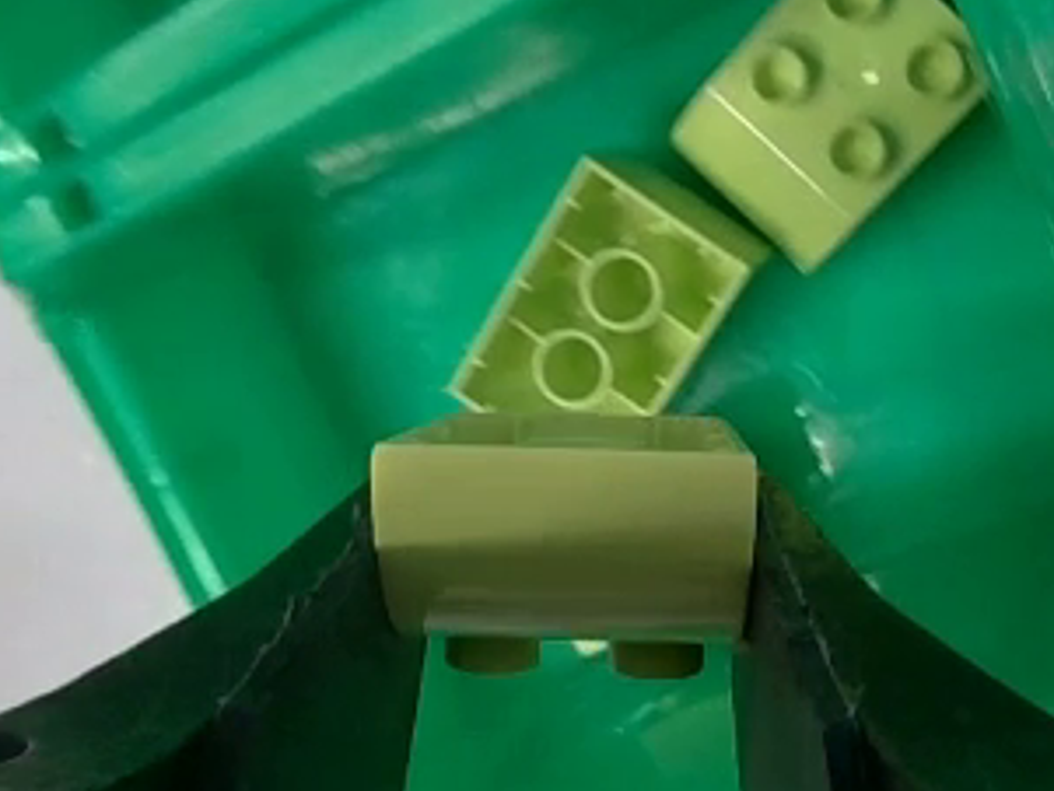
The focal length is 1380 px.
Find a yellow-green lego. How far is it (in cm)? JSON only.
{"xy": [859, 71], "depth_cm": 20.2}
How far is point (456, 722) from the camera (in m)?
0.246
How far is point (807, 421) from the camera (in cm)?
23.7
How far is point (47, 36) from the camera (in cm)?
23.8
